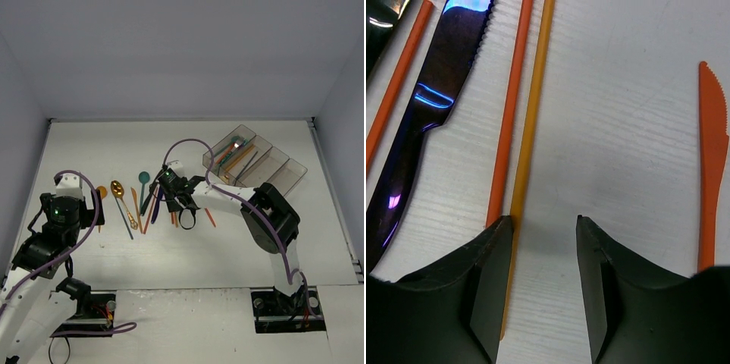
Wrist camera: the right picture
Relative to my gripper, is the orange stick at (506, 129) on the left or the right? Answer: Left, as far as I can tell.
Identify whether the orange knife at (712, 152) is left or right of the gripper in the image. Answer: Easy: right.
